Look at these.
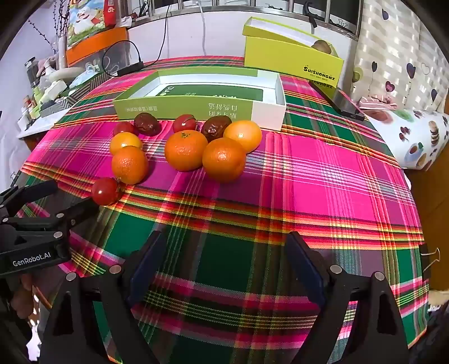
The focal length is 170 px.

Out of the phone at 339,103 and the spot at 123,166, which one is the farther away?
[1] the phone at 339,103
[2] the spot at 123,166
[1]
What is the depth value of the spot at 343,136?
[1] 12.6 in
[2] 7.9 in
[2]
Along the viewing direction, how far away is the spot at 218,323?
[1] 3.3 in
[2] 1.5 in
[1]
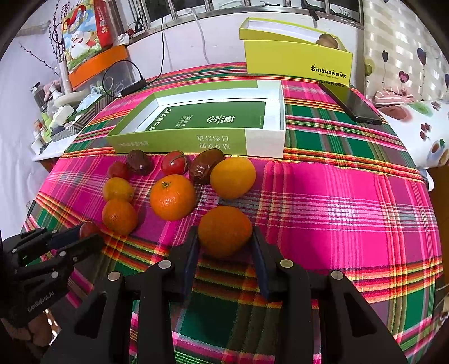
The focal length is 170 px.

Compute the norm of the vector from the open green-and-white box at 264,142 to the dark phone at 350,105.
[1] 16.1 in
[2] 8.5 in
[2]
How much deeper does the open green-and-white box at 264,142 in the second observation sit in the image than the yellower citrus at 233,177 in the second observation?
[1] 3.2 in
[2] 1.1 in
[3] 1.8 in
[2]
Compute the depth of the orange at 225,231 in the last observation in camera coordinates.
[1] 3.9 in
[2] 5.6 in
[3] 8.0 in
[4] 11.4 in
[1]
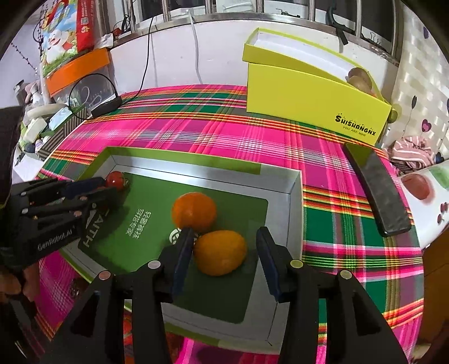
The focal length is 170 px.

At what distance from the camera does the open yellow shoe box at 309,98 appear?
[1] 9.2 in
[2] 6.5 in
[1]
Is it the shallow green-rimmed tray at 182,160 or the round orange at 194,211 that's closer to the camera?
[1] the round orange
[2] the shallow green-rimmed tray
[1]
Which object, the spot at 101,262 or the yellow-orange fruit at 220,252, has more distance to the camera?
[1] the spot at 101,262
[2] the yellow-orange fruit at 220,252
[1]
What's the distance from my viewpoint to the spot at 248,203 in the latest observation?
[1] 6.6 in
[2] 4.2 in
[1]
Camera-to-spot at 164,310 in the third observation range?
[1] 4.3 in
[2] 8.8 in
[1]
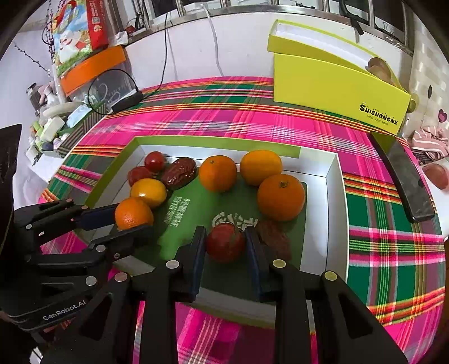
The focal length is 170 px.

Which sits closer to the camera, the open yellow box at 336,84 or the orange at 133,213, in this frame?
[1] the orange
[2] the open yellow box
[1]
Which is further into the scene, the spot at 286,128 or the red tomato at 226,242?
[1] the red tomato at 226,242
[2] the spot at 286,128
[2]
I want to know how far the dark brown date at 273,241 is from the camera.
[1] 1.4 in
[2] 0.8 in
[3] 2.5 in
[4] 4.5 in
[4]
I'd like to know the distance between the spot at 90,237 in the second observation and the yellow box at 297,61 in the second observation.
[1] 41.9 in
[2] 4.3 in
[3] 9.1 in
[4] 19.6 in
[4]
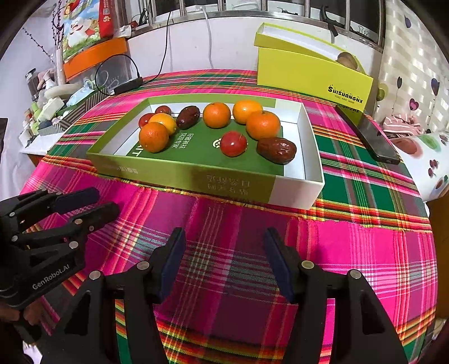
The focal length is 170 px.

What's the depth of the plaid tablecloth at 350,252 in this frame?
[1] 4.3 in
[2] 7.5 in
[1]
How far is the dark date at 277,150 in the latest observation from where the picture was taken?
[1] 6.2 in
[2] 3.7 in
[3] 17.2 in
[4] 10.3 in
[1]
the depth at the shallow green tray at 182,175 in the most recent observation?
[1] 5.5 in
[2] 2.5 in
[1]
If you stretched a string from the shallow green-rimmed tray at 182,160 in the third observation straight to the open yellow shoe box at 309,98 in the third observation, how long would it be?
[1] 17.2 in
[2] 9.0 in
[2]
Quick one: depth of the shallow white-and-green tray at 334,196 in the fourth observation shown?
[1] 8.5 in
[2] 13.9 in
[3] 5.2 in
[3]
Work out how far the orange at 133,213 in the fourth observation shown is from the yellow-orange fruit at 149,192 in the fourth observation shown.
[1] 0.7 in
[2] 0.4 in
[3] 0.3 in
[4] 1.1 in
[4]
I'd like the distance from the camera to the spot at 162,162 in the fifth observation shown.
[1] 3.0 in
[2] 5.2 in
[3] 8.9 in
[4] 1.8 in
[2]
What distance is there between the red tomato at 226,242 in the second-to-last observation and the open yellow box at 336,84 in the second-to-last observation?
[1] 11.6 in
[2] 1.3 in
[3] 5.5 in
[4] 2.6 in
[1]
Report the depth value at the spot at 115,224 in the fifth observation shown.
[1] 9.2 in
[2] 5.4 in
[2]
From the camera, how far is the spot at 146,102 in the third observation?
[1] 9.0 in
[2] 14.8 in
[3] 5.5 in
[2]
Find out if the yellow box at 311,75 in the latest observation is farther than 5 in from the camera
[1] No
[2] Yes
[2]
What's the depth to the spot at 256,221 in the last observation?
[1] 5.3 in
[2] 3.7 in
[1]
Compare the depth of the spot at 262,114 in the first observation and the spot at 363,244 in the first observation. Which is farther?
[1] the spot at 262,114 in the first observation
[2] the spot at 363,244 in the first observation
[1]
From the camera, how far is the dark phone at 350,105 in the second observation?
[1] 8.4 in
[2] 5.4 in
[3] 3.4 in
[1]
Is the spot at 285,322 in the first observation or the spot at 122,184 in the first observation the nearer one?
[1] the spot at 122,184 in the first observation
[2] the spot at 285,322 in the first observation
[2]
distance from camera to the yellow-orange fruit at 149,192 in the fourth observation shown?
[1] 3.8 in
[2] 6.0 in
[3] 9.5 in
[2]
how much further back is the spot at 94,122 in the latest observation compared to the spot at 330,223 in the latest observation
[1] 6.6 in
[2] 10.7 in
[1]
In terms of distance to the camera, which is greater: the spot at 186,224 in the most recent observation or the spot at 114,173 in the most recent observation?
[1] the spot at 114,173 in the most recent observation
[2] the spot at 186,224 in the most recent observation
[1]
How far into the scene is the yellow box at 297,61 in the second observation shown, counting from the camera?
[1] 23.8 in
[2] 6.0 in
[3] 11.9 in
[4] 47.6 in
[3]
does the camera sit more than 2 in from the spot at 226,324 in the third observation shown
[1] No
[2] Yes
[2]
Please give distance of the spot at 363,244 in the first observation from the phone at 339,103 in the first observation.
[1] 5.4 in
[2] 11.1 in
[2]
